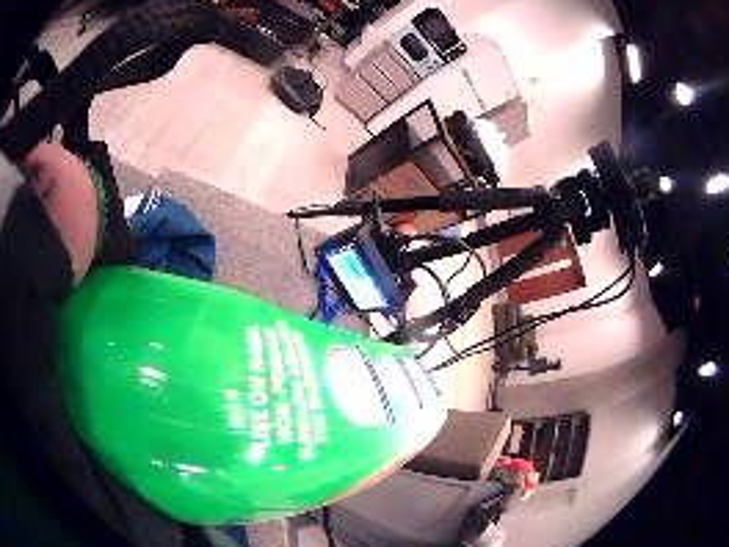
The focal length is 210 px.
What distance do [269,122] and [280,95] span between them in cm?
30.9

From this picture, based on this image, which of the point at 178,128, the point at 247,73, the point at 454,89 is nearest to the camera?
the point at 178,128

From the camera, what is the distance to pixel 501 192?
9.86 inches

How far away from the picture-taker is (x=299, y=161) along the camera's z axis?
3.292 ft

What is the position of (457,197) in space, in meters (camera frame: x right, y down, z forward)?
(0.135, -0.106, 0.272)

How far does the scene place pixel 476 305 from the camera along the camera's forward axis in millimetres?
279

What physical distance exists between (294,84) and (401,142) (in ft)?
2.59

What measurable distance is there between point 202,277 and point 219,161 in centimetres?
80.9

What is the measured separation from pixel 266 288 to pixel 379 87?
180.8 centimetres

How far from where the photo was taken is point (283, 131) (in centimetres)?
94.4

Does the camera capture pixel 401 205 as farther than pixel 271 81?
No

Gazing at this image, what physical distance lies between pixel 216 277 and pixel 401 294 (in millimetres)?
245

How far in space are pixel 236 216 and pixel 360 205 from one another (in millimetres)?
198

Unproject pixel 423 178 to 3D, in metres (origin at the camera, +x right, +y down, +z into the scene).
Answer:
(0.332, -0.514, 1.043)

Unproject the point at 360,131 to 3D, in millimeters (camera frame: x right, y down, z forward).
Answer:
(-25, -1207, 1517)

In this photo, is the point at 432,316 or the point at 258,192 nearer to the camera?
the point at 432,316

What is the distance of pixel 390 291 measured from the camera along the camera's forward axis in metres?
0.28

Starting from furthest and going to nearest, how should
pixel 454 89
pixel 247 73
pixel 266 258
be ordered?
pixel 454 89, pixel 247 73, pixel 266 258

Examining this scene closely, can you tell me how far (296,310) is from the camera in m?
0.29

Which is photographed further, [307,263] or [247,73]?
[247,73]

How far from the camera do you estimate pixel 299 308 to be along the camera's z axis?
0.29 m

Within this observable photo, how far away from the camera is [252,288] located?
0.25 m

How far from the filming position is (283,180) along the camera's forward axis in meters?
0.92
